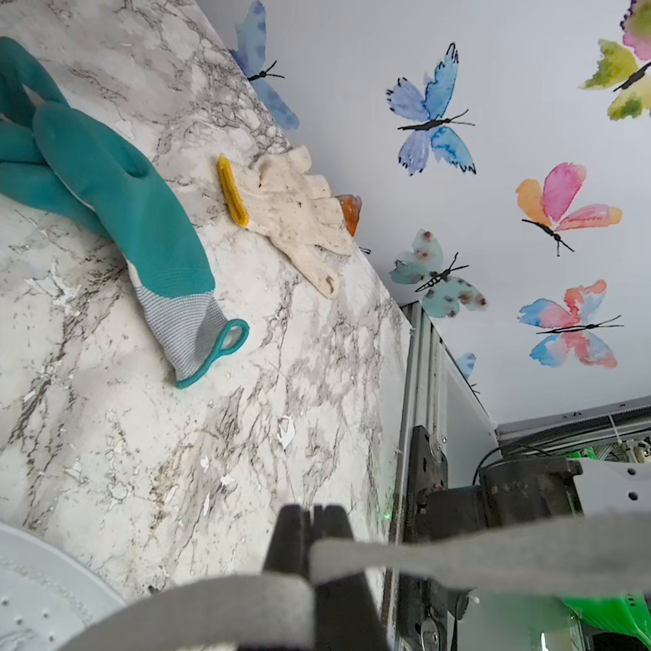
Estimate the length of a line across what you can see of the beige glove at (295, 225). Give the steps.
Real size ≈ 15.4 cm
Edges: (256, 161), (336, 293)
Size in pixels = √((336 - 256)² + (293 - 161)²) = 154 px
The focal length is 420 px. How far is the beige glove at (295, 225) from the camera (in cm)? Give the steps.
Depth = focal length · real size / size in pixels = 420 · 15.4 / 154 = 42.0 cm
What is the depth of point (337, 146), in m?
0.570
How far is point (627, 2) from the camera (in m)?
0.413
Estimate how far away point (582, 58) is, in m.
0.446
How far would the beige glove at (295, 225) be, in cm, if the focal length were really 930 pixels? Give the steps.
Depth = focal length · real size / size in pixels = 930 · 15.4 / 154 = 93.0 cm
